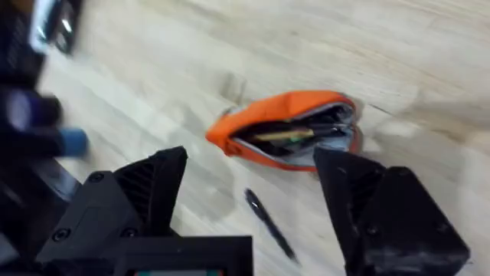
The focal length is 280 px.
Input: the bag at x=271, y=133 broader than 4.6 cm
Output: Yes.
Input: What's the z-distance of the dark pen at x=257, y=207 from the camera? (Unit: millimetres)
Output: About 473 mm from the camera.
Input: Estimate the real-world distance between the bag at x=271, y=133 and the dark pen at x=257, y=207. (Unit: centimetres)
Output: approx 13.4 cm
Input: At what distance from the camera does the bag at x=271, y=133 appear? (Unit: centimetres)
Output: Roughly 42.6 cm from the viewpoint.
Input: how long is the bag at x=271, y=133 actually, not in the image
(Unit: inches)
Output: Roughly 8.6 in at its longest.
